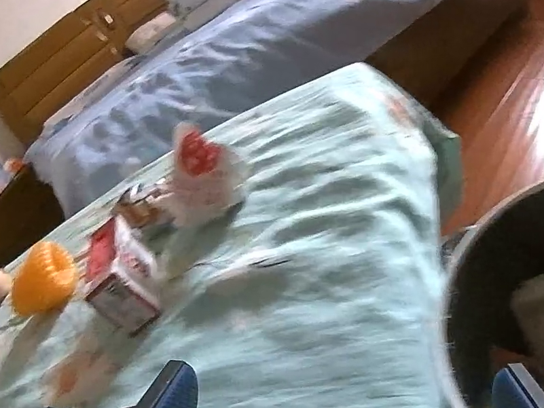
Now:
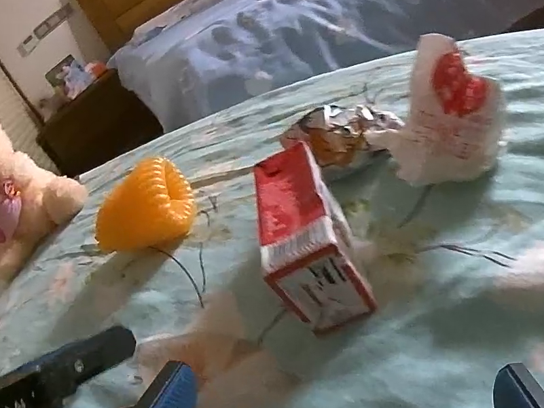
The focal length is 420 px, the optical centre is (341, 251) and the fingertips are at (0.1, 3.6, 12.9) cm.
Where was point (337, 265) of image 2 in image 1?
[122, 286]
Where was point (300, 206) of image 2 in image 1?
[109, 255]
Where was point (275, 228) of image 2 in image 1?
[95, 271]
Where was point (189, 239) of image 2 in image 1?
[73, 297]
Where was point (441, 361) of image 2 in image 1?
[187, 335]
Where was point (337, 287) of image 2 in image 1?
[129, 301]
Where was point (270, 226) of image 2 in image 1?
[93, 271]
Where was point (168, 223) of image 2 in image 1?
[56, 287]
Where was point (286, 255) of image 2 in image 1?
[94, 285]
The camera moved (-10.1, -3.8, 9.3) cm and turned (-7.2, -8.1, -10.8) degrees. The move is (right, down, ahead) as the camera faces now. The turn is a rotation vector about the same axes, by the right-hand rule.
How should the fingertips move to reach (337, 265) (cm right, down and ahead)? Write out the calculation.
Match in image 1: (122, 286)
Lens distortion: too large to triangulate
Depth by eye ≈ 16.4 cm
Right of the camera = (x - centre x) · depth / focal length = (337 - 341) · 16.4 / 420 = -0.2 cm
Down from the camera = (y - centre y) · depth / focal length = (265 - 251) · 16.4 / 420 = 0.5 cm
From the fingertips = (right, down, depth) - fingertips = (-0.2, 0.5, 16.4) - (0.1, 3.6, 12.9) = (-0.3, -3.1, 3.5) cm
If I closed now, would that point be between the fingertips? no
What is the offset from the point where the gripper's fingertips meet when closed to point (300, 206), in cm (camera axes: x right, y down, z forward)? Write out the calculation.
Match in image 1: (109, 255)
Lens distortion: too large to triangulate
Depth by eye ≈ 18.4 cm
Right of the camera = (x - centre x) · depth / focal length = (300 - 341) · 18.4 / 420 = -1.8 cm
Down from the camera = (y - centre y) · depth / focal length = (206 - 251) · 18.4 / 420 = -2.0 cm
From the fingertips = (right, down, depth) - fingertips = (-1.8, -2.0, 18.4) - (0.1, 3.6, 12.9) = (-1.9, -5.6, 5.5) cm
If I closed now, would that point be between the fingertips? no
